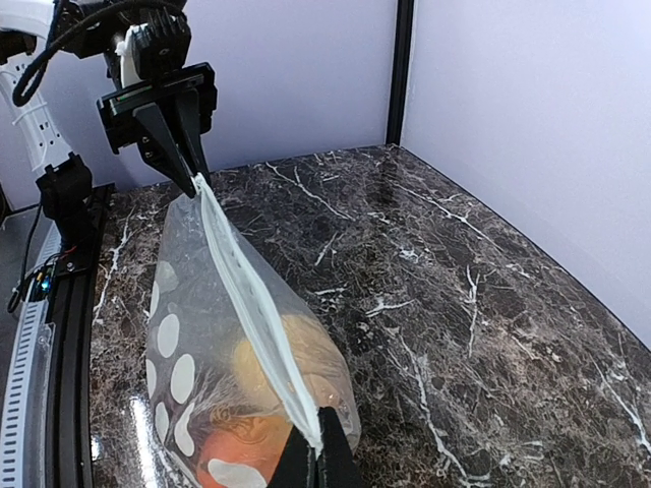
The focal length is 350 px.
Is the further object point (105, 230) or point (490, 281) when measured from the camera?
point (105, 230)

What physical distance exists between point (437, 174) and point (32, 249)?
0.851 meters

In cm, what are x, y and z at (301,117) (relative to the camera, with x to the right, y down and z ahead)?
(-3.5, -30.3, 79.2)

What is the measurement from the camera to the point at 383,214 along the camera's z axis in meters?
0.602

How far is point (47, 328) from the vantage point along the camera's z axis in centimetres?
36.1

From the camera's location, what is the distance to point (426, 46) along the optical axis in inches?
27.62

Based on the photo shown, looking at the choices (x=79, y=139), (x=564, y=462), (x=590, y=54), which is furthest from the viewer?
(x=79, y=139)

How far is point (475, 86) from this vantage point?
2.011 feet

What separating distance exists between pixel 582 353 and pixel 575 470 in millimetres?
170

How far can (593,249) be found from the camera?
45.0cm

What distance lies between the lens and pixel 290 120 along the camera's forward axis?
785 mm

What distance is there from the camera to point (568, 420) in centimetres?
28.4

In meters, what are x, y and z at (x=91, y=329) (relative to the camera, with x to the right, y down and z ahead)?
(-0.291, 0.110, 0.377)

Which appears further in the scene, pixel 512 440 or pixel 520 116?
pixel 520 116

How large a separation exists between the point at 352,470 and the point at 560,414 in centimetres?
38.0

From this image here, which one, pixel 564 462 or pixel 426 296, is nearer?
pixel 564 462

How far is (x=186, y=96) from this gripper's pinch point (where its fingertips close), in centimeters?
24.5

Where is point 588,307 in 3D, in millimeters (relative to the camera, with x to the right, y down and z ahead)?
(417, 96, 416)

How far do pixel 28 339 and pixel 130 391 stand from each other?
7.60 inches

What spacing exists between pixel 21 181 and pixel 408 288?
32.44 inches

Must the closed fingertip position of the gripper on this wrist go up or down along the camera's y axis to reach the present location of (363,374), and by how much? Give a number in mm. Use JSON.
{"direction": "down", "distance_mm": 86}

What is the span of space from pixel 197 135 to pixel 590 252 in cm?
59.4

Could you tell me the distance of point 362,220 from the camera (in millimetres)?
583

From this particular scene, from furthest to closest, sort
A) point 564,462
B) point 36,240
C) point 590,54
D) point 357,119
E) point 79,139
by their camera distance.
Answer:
point 357,119 > point 79,139 > point 36,240 > point 590,54 > point 564,462

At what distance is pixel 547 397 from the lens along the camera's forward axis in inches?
12.26

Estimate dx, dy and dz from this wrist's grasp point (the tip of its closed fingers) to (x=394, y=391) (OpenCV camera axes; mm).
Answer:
(80, 100, 240)

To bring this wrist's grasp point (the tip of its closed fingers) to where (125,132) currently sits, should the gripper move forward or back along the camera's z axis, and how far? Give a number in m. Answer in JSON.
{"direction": "forward", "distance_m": 0.152}
